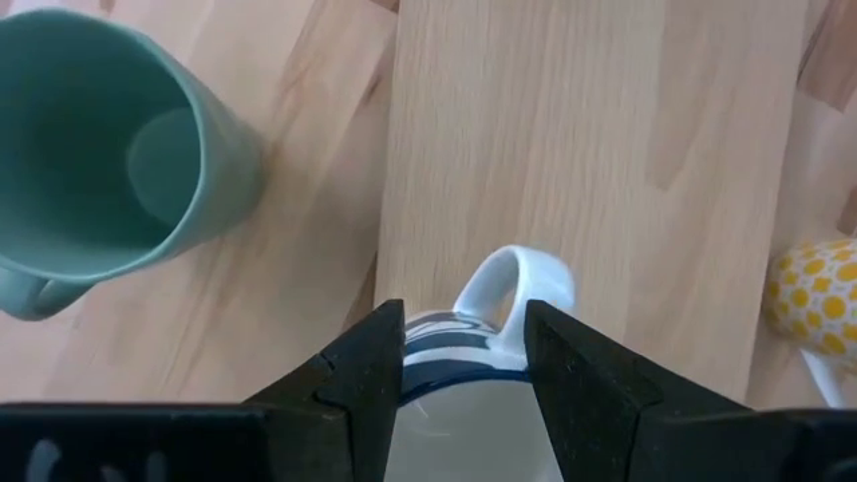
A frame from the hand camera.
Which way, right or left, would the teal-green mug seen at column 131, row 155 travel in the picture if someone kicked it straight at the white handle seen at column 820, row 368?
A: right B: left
A
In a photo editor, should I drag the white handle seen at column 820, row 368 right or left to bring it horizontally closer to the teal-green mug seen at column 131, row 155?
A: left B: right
A
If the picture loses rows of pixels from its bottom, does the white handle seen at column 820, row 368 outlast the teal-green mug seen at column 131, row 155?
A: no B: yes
A
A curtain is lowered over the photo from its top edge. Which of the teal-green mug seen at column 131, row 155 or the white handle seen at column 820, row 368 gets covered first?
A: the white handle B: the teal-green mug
B
